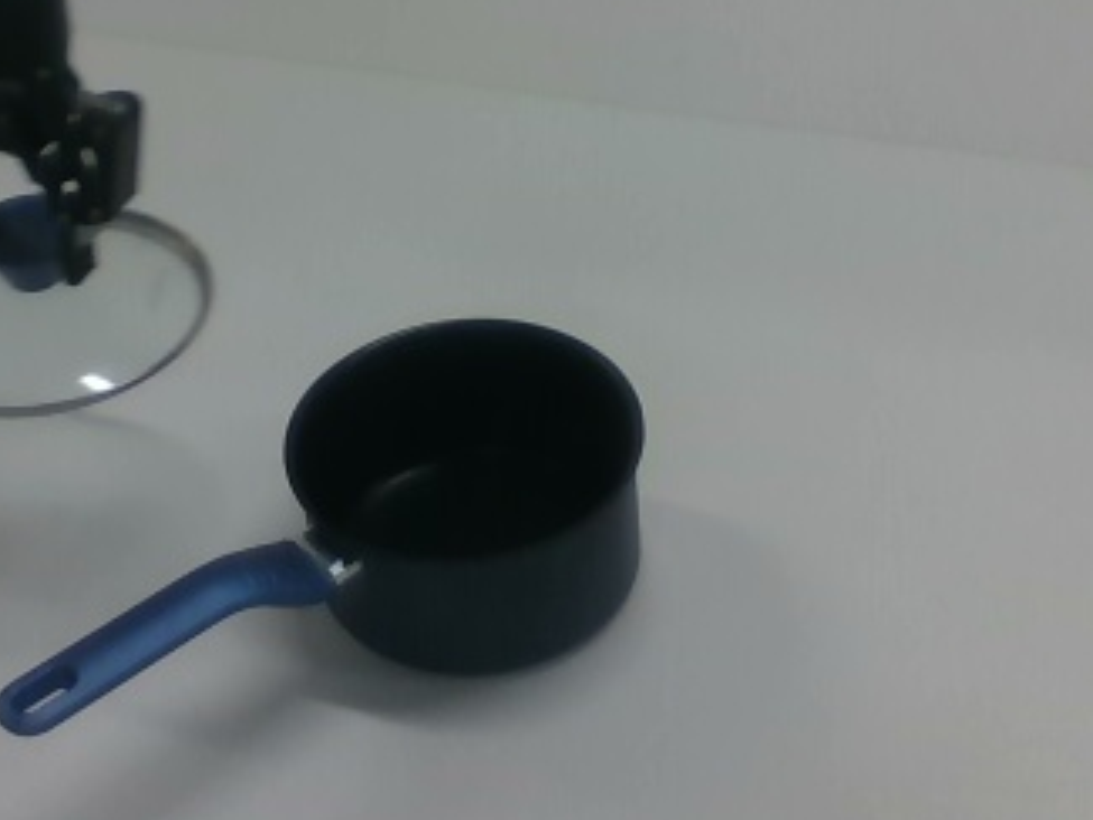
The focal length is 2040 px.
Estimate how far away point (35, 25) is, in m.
0.90
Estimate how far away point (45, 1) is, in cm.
90.3
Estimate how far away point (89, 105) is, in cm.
92.2
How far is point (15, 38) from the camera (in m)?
0.90
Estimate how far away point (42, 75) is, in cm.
91.8
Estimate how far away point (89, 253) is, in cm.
97.0
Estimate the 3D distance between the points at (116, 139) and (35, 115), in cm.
4.1
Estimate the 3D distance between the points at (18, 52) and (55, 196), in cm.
8.3
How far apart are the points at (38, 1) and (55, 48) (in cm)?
2.7
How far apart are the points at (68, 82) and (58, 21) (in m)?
0.03
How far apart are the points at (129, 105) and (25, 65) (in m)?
0.05
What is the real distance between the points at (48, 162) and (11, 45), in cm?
6.9
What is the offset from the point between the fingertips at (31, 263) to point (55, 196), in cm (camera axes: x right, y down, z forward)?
1.8, -3.4, -5.0
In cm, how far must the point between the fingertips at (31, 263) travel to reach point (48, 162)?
7.9
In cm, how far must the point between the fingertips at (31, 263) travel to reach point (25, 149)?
8.5
